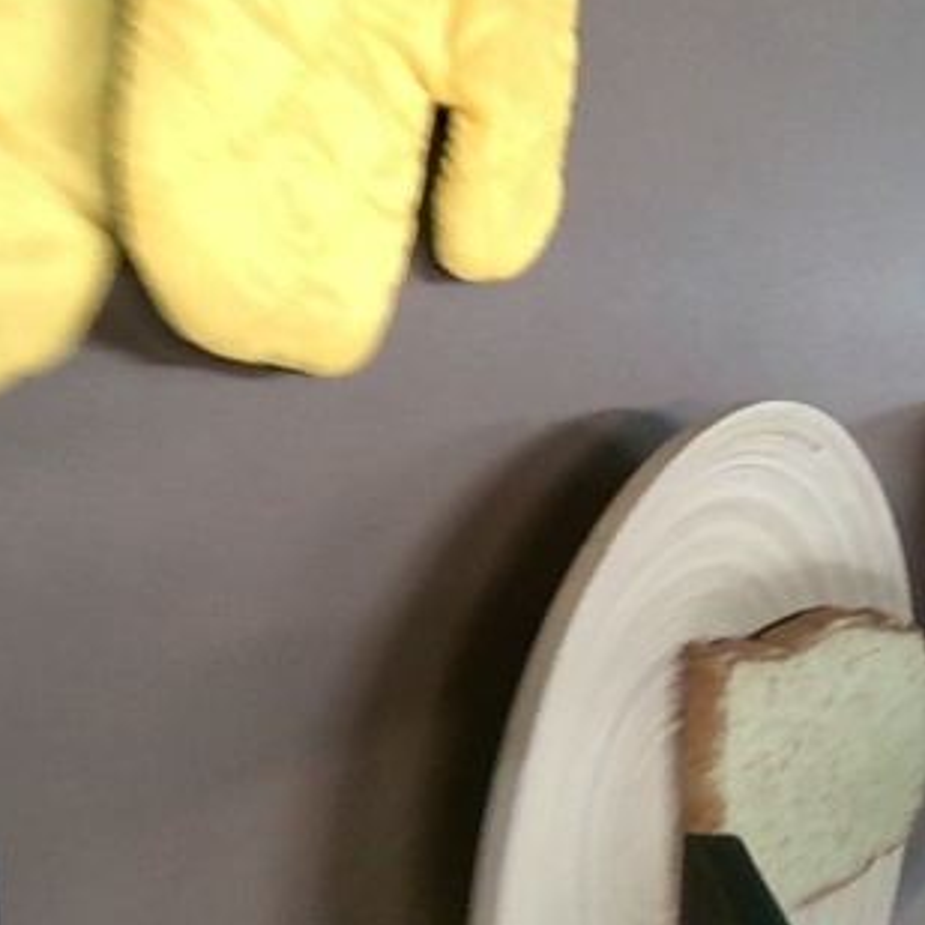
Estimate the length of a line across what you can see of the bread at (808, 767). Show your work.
Physical size ≈ 10.9 cm
Endpoints: (808, 612), (808, 902)
Size in the image = 902 - 612 = 290 px
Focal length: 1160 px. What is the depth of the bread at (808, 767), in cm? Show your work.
Depth = focal length · physical size / size in the image = 1160 · 10.9 / 290 = 43.6 cm
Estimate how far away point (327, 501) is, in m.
0.295
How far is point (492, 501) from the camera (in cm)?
34.5
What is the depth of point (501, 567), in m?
0.349
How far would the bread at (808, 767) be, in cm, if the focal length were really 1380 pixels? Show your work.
Depth = focal length · physical size / size in the image = 1380 · 10.9 / 290 = 51.9 cm
